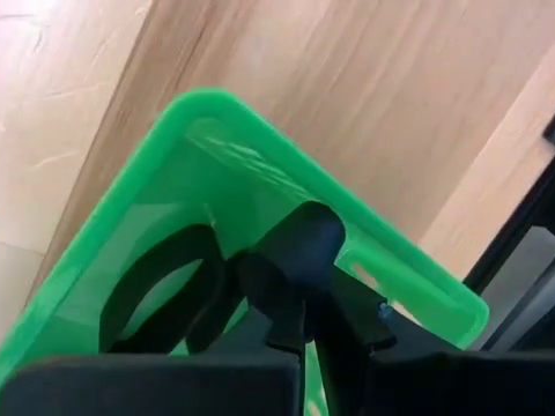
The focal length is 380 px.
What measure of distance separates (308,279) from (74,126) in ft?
0.27

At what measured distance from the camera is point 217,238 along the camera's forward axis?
13.8 cm

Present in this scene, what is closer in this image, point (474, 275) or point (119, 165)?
point (119, 165)

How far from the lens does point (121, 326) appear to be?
13.0cm

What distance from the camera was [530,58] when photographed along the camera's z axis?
0.16 meters

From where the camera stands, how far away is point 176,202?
0.422ft

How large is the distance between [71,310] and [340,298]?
105mm

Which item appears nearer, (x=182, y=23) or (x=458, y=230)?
(x=182, y=23)

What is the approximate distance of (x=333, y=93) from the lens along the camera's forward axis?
0.13m

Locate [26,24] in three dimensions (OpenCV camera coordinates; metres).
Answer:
(-0.066, -0.048, 0.096)

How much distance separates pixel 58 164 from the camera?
0.367ft

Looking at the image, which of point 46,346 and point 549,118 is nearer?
point 46,346

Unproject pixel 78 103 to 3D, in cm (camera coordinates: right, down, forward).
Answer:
(-5.8, -3.1, 10.7)

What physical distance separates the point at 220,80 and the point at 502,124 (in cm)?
12.8

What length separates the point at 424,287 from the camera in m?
0.12

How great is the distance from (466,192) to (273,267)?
129mm

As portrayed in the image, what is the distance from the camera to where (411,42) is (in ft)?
0.45
